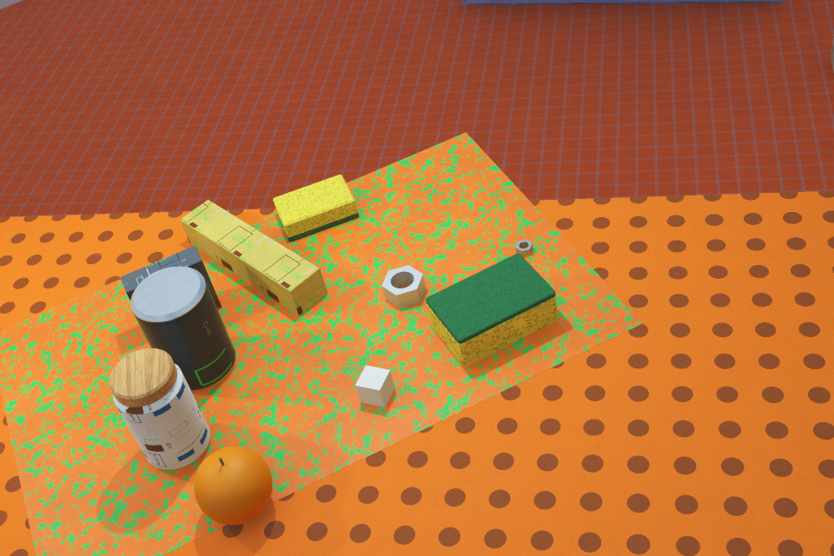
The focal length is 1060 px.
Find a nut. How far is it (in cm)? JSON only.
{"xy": [401, 280], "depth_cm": 111.3}
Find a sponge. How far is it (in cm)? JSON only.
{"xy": [315, 208], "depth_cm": 119.3}
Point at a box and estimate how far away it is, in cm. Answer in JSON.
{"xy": [254, 257], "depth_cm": 113.3}
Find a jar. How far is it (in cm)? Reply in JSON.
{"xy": [159, 408], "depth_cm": 93.1}
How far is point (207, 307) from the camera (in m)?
1.012
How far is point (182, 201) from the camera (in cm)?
257.6
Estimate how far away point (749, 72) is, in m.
2.563
